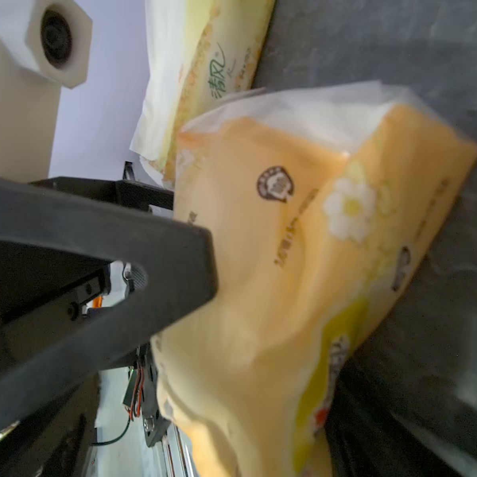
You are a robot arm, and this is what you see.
fingertip distance (the soft orange-yellow plastic-wrapped tissue pack near (307, 232)): 6.5 cm.
